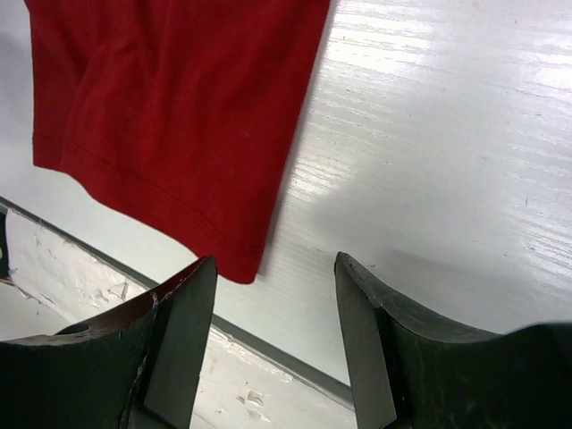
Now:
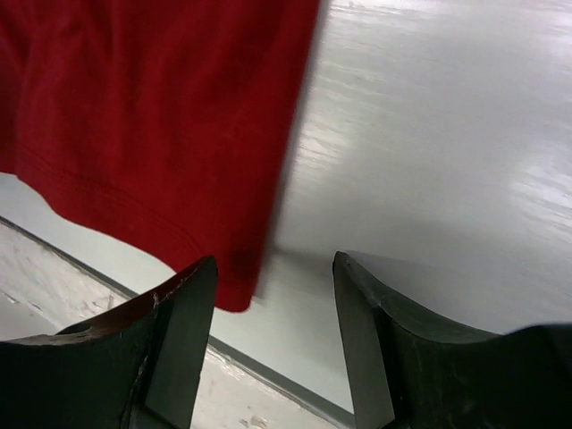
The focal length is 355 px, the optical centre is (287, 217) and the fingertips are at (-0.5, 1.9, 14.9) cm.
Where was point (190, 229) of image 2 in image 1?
[208, 213]
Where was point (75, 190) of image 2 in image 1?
[112, 179]
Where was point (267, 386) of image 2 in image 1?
[264, 361]
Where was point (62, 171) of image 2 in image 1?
[103, 162]
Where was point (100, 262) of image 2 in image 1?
[121, 249]
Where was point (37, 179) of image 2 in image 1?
[80, 169]
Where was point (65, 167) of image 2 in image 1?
[106, 159]
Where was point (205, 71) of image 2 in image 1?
[231, 83]
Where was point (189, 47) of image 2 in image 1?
[220, 64]
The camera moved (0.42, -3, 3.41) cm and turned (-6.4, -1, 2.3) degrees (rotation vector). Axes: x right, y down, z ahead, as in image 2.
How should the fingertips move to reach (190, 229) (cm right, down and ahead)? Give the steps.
In image 1: (208, 213)
Lens distortion: small
Corrected for the turn = (208, 213) rotated by (6.4, 1, -2.3) degrees = (213, 176)
Parallax in y = 176 - 229 = -53 px
Pixels from centre = 176 - 217 = -41 px
Depth = (focal length × move down - pixels from centre × move ahead) / parallax = (355 × (-3) - (-41) × 3.41) / (-53) = (-1065 - (-139.81)) / (-53) = -925.19 / (-53) = 17.5 cm
Right of the camera = (x - centre x) × depth / focal length = (190 - 287) × 17.5 / 355 = -4.8 cm
Down from the camera = (y - centre y) × depth / focal length = (229 - 217) × 17.5 / 355 = 0.6 cm
Offset = (right, down, depth) - fingertips = (-4.8, 0.6, 17.5) - (-0.5, 1.9, 14.9) = (-4.3, -1.3, 2.6) cm
Would closing now pinch that exact spot? no
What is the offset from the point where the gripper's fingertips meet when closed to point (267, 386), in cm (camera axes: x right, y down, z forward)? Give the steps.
In image 1: (264, 361)
Lens distortion: small
Corrected for the turn = (264, 361) rotated by (6.4, 1, -2.3) degrees = (276, 317)
Parallax in y = 317 - 386 = -69 px
Pixels from centre = 317 - 217 = 100 px
Depth = (focal length × move down - pixels from centre × move ahead) / parallax = (355 × (-3) - 100 × 3.41) / (-69) = (-1065 - 341) / (-69) = -1406 / (-69) = 20.4 cm
Right of the camera = (x - centre x) × depth / focal length = (267 - 287) × 20.4 / 355 = -1.1 cm
Down from the camera = (y - centre y) × depth / focal length = (386 - 217) × 20.4 / 355 = 9.7 cm
Offset = (right, down, depth) - fingertips = (-1.1, 9.7, 20.4) - (-0.5, 1.9, 14.9) = (-0.6, 7.8, 5.5) cm
Would closing now pinch that exact spot? no
